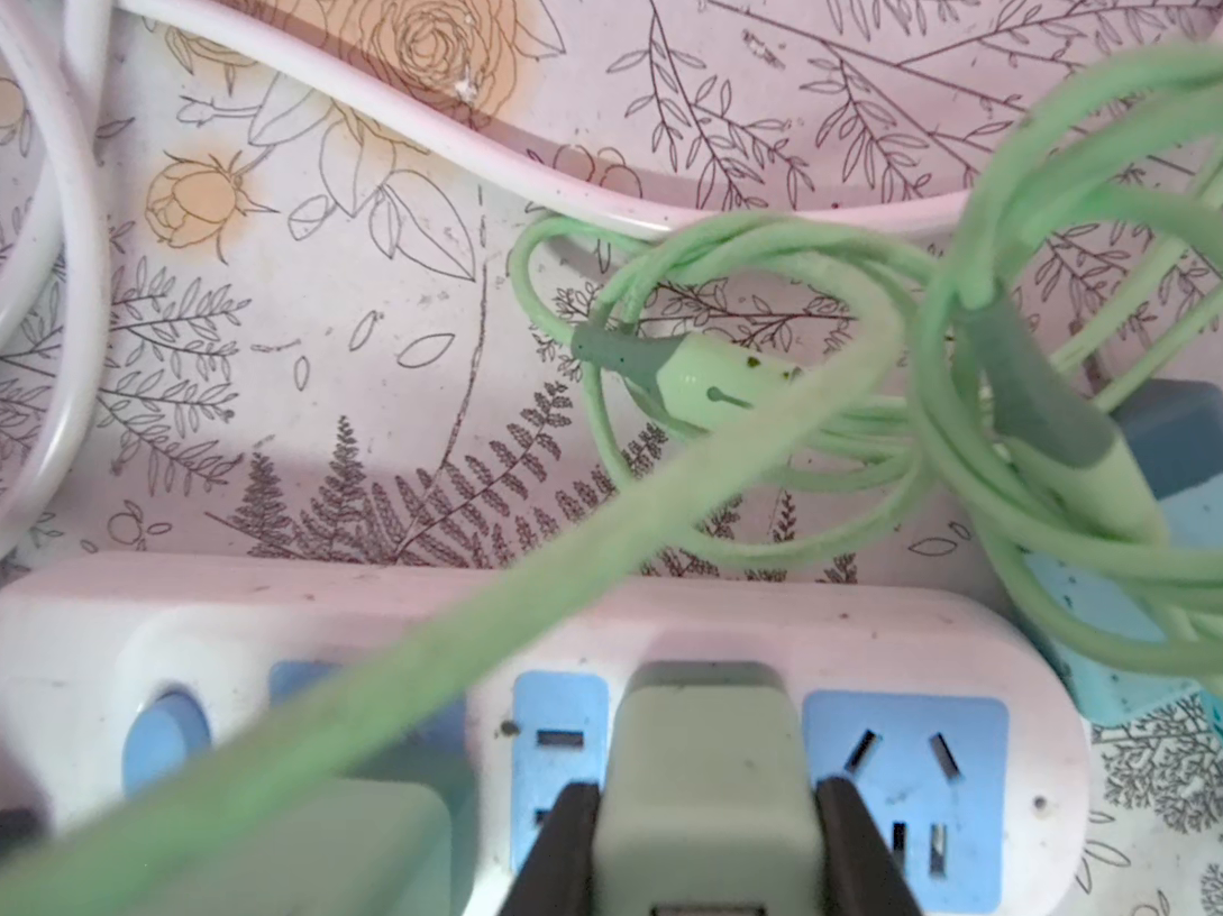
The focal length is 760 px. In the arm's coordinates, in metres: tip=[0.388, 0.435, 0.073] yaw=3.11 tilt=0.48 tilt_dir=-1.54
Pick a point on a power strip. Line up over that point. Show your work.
Power strip: pixel (143, 656)
Where the gripper would land: (715, 833)
Offset right in the image ≈ -0.099 m
Offset up in the image ≈ 0.010 m
Image right, in the arm's axes = (cos(yaw), sin(yaw)) = (cos(3.11), sin(3.11)) = (-1.000, 0.032)
Image up, in the arm's axes = (-sin(yaw), cos(yaw)) = (-0.032, -1.000)
Move = offset right × image right + offset up × image up = -0.099 × (-1.000, 0.032) + 0.010 × (-0.032, -1.000) = (0.099, -0.013) m
New position = tip + move = (0.388, 0.435) + (0.099, -0.013) = (0.487, 0.422) m
Length of the move = √(0.099² + (-0.013)²) = 0.100 m
Already lined up (within 0.02 m)? 0.100 ≥ 0.02, so no
